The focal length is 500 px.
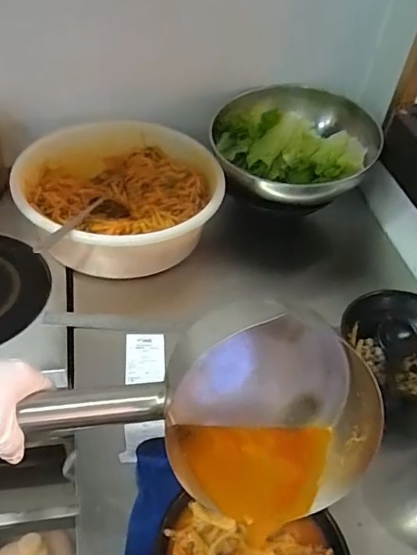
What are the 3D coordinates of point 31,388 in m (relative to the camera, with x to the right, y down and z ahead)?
(-0.146, 0.092, 0.398)

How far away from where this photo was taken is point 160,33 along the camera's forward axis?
737mm

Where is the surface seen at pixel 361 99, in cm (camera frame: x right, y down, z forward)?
(32.8, -38.1, 113.6)

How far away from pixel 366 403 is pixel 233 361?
0.451 feet

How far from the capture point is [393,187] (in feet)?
3.18

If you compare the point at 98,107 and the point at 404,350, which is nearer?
the point at 404,350

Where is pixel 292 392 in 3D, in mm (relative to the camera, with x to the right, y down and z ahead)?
(88, 123, 529)

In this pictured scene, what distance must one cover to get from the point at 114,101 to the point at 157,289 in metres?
0.35

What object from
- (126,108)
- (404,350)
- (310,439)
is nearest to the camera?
(310,439)

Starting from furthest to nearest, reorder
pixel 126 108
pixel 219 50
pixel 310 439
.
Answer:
pixel 126 108, pixel 219 50, pixel 310 439

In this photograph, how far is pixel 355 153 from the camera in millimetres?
954

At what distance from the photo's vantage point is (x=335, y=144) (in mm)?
944

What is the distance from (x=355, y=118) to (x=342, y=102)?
104 mm

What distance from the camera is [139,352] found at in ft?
2.39

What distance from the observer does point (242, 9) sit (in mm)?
773

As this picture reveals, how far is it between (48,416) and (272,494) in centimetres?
23.5

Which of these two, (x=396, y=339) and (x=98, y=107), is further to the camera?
(x=98, y=107)

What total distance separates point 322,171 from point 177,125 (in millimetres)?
332

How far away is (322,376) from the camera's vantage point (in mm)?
524

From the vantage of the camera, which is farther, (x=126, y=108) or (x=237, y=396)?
(x=126, y=108)

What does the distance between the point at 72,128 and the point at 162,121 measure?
17.8cm

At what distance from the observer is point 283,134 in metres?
0.92

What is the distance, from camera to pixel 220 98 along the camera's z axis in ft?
3.32
